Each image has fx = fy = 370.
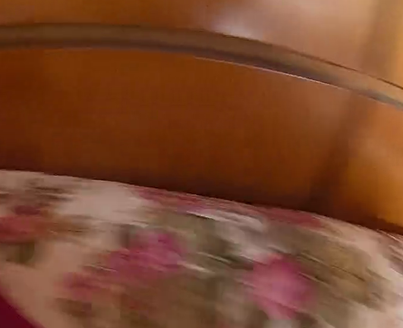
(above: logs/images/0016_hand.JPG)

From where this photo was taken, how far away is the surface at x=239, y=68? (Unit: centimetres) Approximately 30.9cm
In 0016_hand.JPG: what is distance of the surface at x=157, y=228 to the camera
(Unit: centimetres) Approximately 27.6cm
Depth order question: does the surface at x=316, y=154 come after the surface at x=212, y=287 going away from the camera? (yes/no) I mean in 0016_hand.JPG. Yes
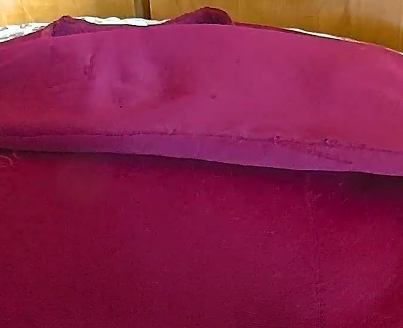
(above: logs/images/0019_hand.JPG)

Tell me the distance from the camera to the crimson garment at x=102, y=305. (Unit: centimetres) Approximately 10.7cm
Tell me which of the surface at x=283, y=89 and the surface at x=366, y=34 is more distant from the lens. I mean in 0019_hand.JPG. The surface at x=366, y=34
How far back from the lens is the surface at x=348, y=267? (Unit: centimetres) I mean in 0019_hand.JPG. Approximately 12.6cm
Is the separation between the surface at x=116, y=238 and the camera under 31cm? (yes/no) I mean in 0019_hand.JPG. Yes
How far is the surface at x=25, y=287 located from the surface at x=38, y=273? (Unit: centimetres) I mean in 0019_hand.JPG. Approximately 0.7cm
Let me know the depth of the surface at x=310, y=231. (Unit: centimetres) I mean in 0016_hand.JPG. Approximately 30.5cm
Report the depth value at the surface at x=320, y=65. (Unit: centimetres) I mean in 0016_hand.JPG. Approximately 30.4cm
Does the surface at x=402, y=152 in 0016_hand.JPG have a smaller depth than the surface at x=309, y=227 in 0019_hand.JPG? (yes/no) No
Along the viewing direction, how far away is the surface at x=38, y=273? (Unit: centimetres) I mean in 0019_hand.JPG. Approximately 11.4cm
